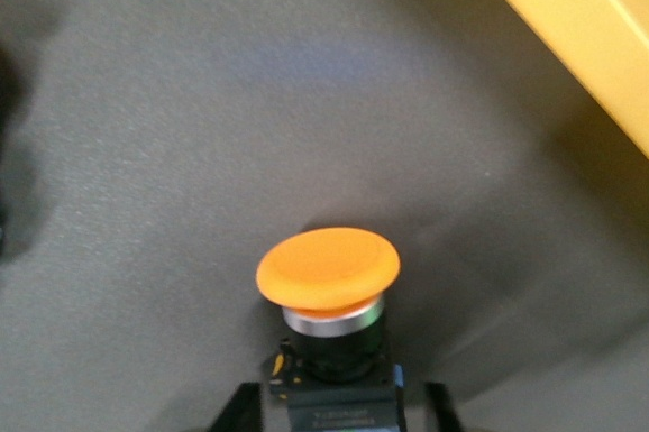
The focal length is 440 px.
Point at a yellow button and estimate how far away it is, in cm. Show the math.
Location: (326, 270)
Opposite edges: (258, 282), (398, 258)
Size in the image = √((398 - 258)² + (282 - 258)²) = 142 px
Real size ≈ 3.6 cm
Distance from the camera = focal length × real size / size in the image = 440 × 3.6 / 142 = 11.2 cm
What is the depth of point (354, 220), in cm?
13.3
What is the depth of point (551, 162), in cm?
12.6
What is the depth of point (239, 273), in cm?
13.8
